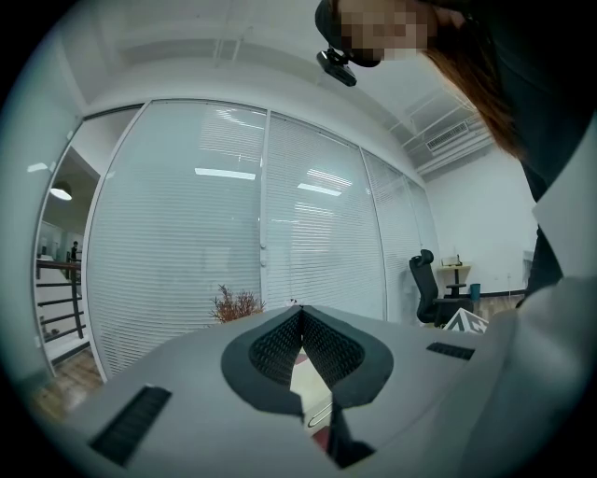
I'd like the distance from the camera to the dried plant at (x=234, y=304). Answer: about 0.448 metres
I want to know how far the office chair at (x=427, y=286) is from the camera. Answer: about 1.118 metres
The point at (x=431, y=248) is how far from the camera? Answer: about 1.903 metres
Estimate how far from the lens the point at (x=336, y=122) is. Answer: about 1.378 metres
